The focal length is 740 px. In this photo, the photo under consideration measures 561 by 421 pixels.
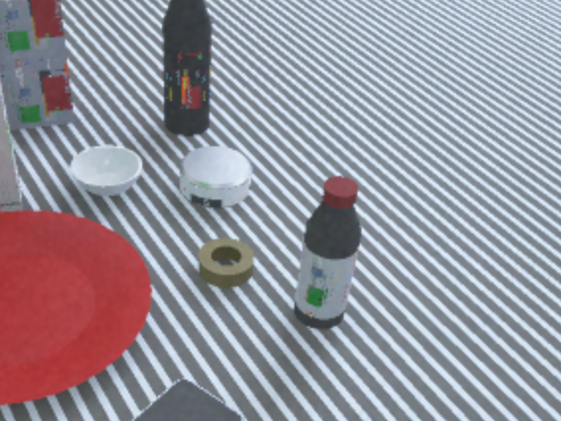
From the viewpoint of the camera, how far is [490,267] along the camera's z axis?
83.0cm

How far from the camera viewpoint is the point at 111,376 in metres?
0.662

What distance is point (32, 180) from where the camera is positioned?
34.75 inches

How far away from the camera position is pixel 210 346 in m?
0.701

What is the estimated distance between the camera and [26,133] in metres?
0.960
